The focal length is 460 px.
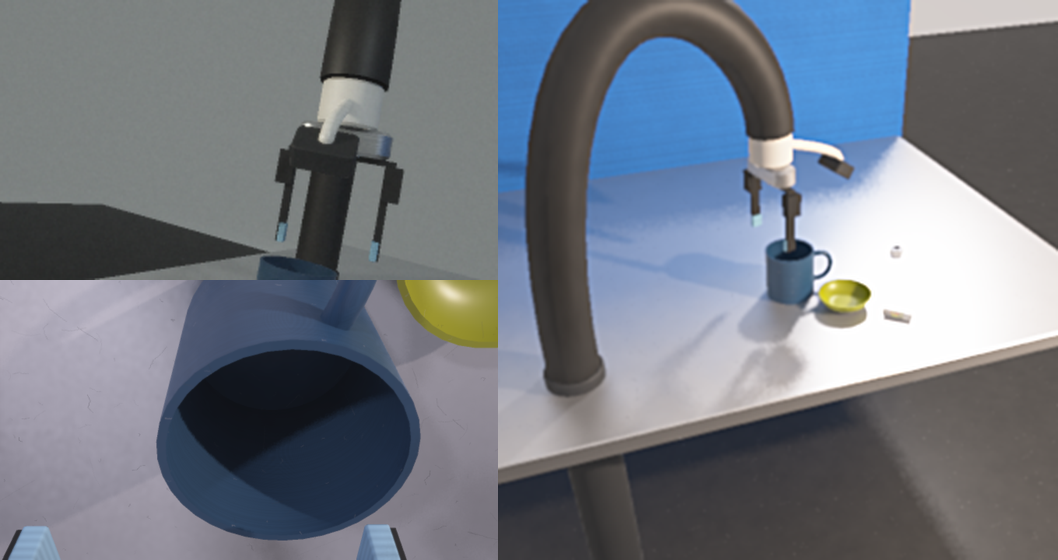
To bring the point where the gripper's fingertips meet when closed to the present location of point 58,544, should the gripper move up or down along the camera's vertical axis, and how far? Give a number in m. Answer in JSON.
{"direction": "down", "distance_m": 0.046}

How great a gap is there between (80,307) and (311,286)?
0.110 meters

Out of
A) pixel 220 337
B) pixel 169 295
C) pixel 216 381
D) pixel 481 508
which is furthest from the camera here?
pixel 481 508

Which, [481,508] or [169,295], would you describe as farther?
[481,508]

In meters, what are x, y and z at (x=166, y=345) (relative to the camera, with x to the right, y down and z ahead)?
(-0.040, -0.036, 0.219)

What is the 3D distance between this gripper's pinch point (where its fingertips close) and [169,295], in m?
0.115

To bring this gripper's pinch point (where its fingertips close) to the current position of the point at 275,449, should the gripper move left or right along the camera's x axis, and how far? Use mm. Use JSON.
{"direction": "right", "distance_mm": 25}

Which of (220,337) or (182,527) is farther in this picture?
(182,527)

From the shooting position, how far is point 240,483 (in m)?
0.189

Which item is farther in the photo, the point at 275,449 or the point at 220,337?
the point at 275,449

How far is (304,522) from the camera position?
0.176 metres

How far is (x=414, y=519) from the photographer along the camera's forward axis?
0.968ft

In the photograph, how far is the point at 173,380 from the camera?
14.7 centimetres

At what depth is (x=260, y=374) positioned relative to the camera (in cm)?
22.4

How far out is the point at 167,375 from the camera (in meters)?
0.229

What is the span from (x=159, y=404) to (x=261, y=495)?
8.4cm

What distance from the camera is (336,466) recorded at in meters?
0.191

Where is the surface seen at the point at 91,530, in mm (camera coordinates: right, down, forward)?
(-103, 72, 300)

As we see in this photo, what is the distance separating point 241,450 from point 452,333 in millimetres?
103

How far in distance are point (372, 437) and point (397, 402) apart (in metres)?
0.029

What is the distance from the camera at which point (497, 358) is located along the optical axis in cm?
22.4

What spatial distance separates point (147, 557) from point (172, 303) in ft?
0.619

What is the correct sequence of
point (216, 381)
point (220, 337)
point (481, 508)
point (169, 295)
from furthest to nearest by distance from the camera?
point (481, 508), point (216, 381), point (169, 295), point (220, 337)

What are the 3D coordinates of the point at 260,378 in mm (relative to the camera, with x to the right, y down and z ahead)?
(6, -20, 226)

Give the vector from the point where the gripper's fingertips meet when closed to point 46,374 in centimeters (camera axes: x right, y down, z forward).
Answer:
(-8.8, -6.1, 8.5)

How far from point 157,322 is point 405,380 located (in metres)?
0.126

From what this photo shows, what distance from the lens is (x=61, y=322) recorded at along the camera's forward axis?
212 mm
